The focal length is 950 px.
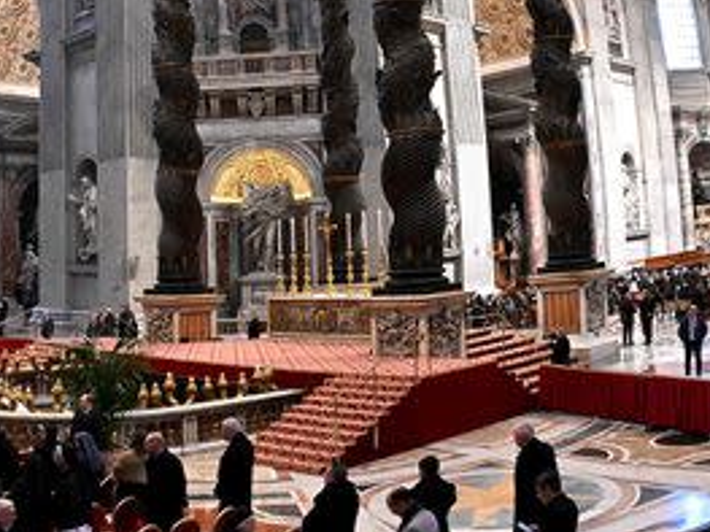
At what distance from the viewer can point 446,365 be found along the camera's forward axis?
10.7 metres

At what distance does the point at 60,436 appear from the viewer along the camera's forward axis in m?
9.50

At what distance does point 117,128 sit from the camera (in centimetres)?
2212

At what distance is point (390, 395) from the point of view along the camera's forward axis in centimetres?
971

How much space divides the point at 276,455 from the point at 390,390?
1322mm

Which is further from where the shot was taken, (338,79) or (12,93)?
(12,93)

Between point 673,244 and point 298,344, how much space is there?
73.9ft

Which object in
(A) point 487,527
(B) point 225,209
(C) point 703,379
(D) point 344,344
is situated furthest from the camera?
(B) point 225,209

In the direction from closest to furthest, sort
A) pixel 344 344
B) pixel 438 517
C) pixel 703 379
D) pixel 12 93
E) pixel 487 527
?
pixel 438 517 < pixel 487 527 < pixel 703 379 < pixel 344 344 < pixel 12 93

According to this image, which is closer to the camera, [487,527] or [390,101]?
[487,527]

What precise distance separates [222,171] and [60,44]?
218 inches

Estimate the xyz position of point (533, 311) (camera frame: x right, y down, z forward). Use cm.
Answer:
(288, 76, 1630)

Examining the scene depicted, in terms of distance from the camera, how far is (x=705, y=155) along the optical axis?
35.1m

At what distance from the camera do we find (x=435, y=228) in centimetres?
1139

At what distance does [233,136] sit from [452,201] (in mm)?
5744

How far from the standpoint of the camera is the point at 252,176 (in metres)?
23.8

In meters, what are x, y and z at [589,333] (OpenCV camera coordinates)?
(3.01, 0.88, 12.96)

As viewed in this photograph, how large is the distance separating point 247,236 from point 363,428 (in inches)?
581

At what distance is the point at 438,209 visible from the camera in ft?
37.6

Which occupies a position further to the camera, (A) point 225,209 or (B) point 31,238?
(B) point 31,238

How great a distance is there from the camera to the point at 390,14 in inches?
436

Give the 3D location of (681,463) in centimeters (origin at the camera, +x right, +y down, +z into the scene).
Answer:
(276, 169, 860)

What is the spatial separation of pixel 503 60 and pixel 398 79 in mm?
22418
